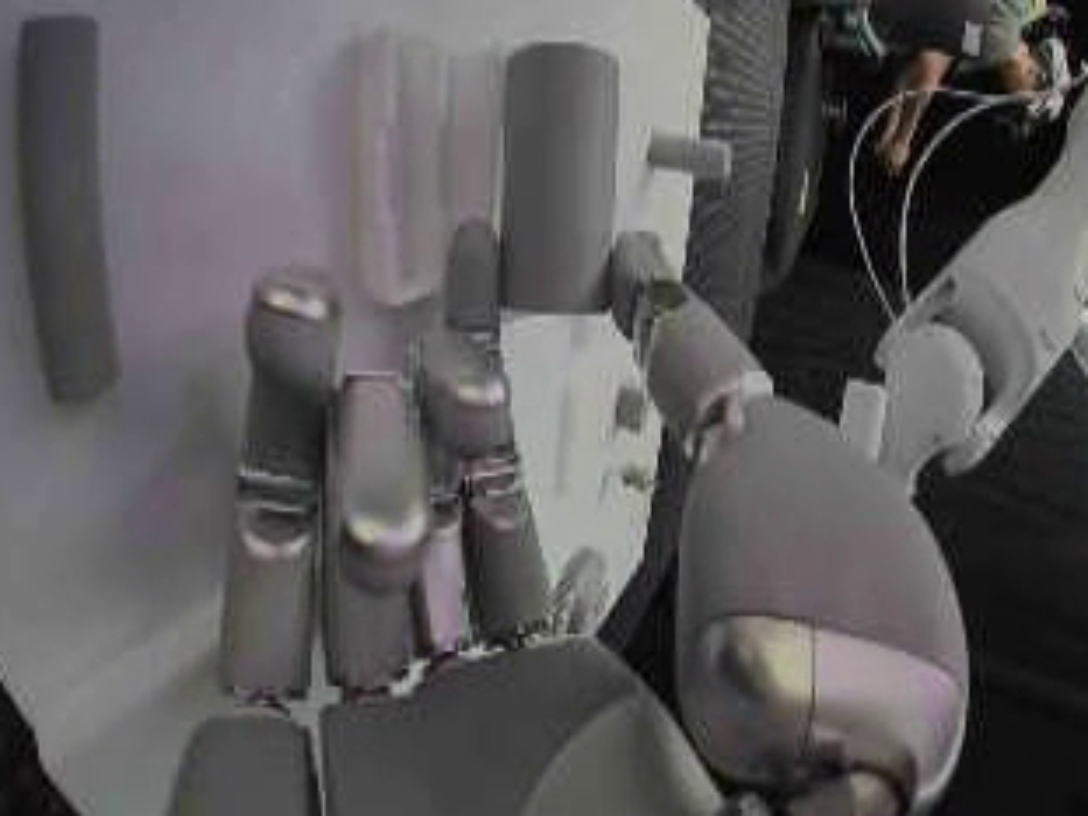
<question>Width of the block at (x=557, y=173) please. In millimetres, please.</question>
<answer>31 millimetres</answer>
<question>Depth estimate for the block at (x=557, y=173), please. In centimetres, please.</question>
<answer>12.6 centimetres</answer>
